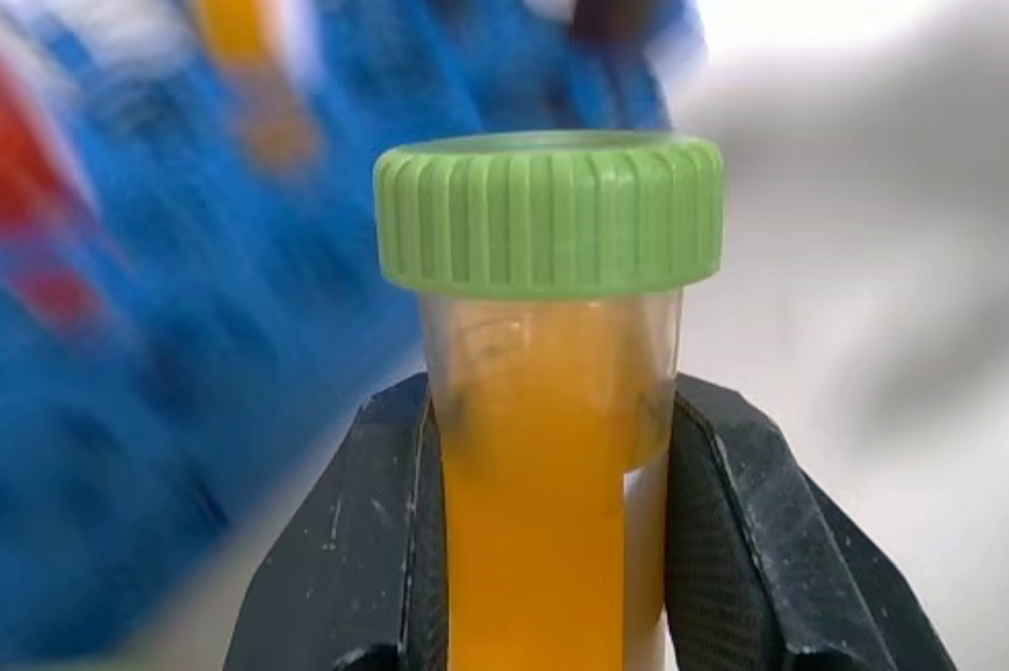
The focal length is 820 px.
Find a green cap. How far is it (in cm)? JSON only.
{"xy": [585, 213], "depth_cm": 6.7}
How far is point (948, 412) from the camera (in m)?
0.225
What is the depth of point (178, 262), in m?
0.186
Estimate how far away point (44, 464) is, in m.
0.162
